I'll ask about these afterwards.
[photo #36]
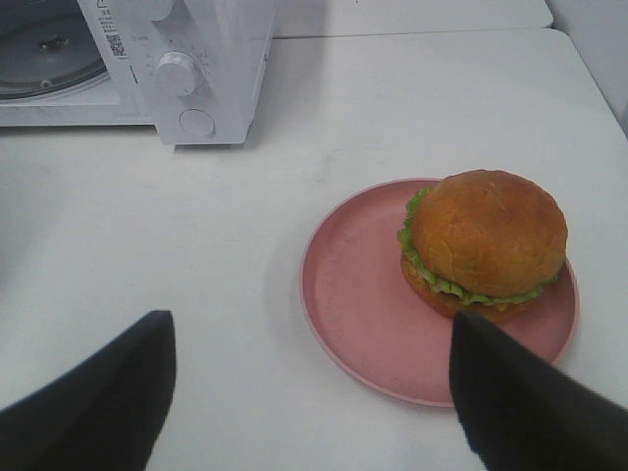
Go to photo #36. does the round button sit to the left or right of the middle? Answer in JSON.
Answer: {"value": "left"}
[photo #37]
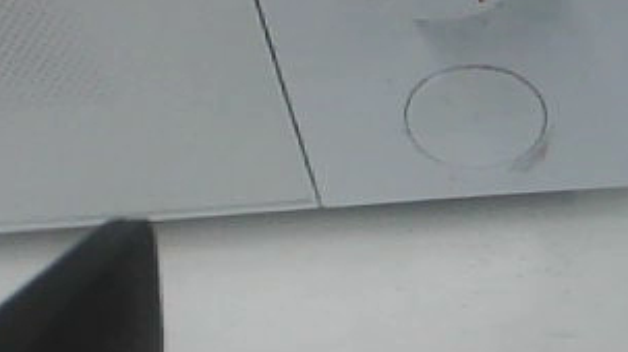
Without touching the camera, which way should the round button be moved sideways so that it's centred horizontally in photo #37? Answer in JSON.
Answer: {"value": "left"}
